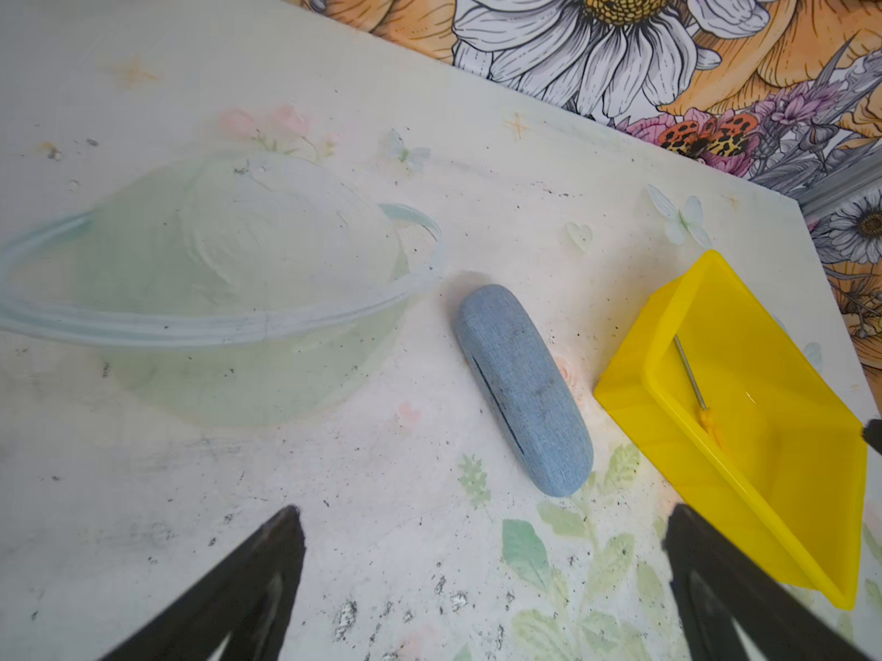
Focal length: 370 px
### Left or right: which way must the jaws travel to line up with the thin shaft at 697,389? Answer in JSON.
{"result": "right"}

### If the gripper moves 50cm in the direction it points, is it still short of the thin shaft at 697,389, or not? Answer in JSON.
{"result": false}

